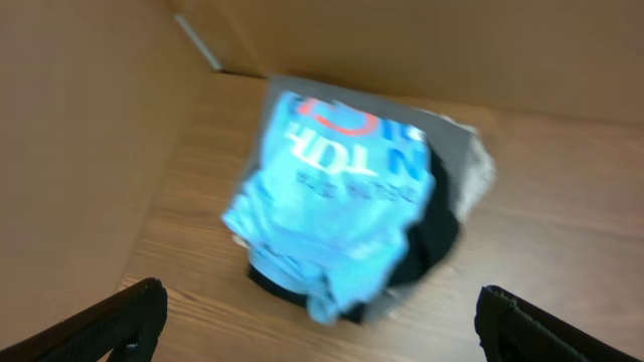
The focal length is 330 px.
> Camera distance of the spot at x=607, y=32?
Approximately 33.1 cm.
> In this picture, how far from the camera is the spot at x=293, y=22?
Its depth is about 42.9 cm.
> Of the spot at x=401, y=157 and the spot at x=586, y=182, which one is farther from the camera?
The spot at x=586, y=182 is the farther one.
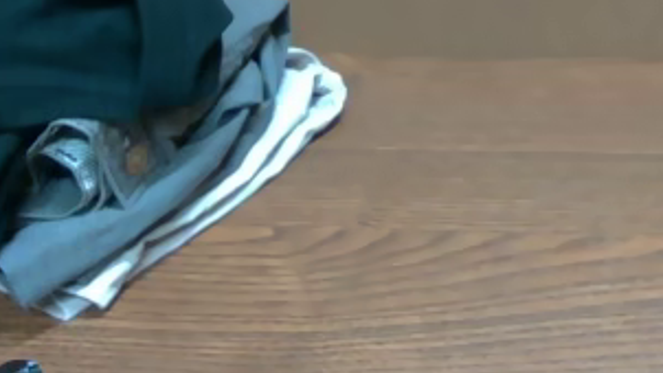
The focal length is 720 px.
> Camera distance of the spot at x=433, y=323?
Approximately 34.0 cm.
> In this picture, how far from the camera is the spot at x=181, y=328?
Its depth is about 34.7 cm.
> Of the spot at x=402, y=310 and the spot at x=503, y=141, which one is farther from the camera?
The spot at x=503, y=141 is the farther one.
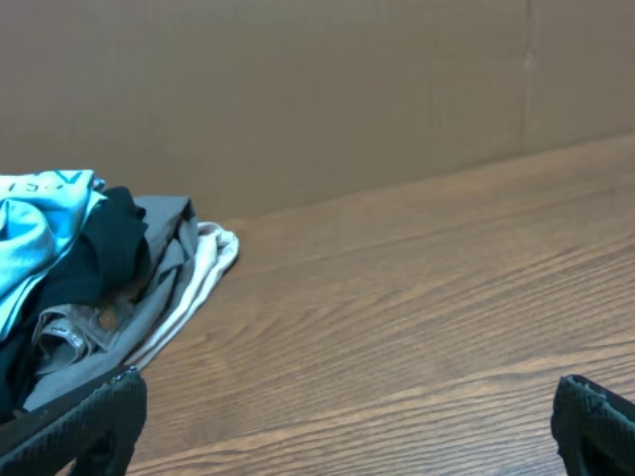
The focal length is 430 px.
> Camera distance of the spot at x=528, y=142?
Approximately 63.2 cm.
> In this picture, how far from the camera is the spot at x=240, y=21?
Its depth is about 50.8 cm.
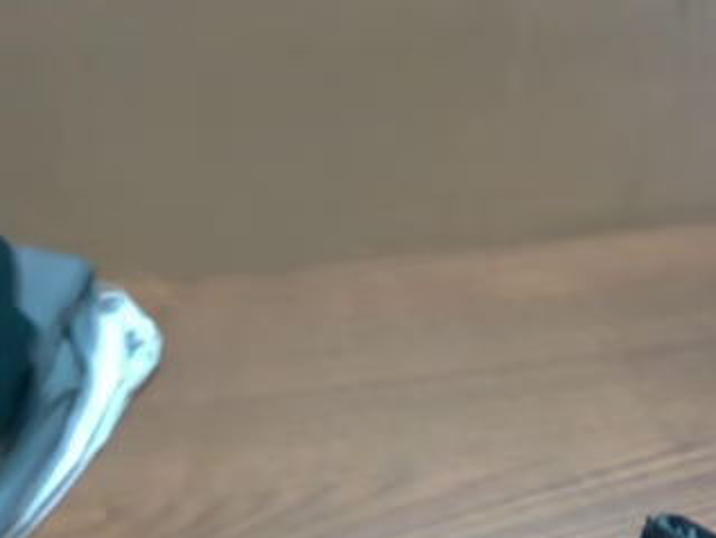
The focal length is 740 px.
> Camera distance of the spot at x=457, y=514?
Approximately 42.7 cm.
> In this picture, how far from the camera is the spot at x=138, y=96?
Its depth is about 54.2 cm.
